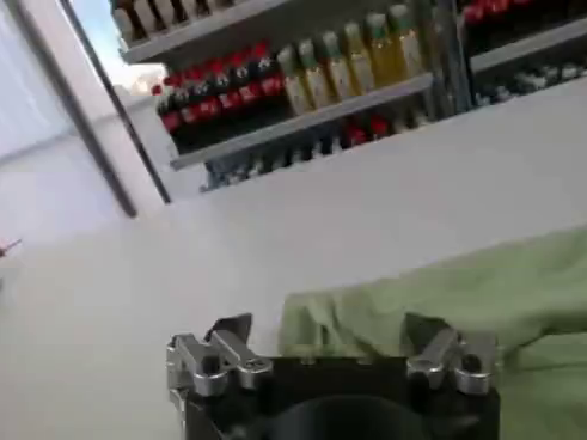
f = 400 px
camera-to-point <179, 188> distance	7 feet
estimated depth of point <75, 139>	7 feet
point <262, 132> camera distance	4 feet
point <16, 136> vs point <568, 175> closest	Point <568, 175>
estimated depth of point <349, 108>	4 feet
